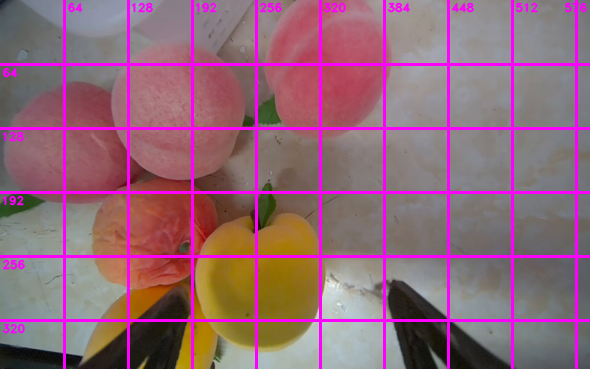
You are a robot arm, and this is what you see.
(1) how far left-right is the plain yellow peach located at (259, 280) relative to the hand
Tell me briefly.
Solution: Best guess: 0.6 inches to the left.
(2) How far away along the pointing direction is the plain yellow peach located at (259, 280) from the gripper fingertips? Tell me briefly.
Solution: Something like 0.5 inches.
